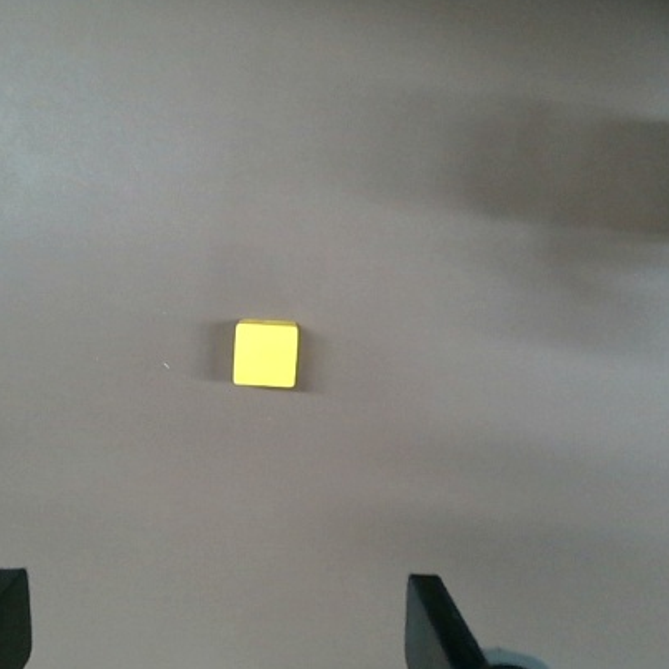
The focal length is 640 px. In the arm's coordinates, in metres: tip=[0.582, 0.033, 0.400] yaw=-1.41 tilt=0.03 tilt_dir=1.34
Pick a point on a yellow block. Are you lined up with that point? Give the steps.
Yellow block: at (268, 344)
Going straight down, the gripper lands at: (262, 385)
Offset right in the picture ≈ 0.004 m
Offset up in the picture ≈ 0.033 m
Picture right, in the arm's axes = (cos(yaw), sin(yaw)) = (cos(-1.41), sin(-1.41)) = (0.160, -0.987)
Picture up, in the arm's axes = (-sin(yaw), cos(yaw)) = (0.987, 0.160)
Move = offset right × picture right + offset up × picture up = 0.004 × (0.160, -0.987) + 0.033 × (0.987, 0.160) = (0.033, 0.001) m
Goal = tip + move = (0.582, 0.033) + (0.033, 0.001) = (0.615, 0.034) m
Length of the move = √(0.033² + 0.001²) = 0.033 m
Lined up (within 0.02 m)? 0.033 ≥ 0.02, so no
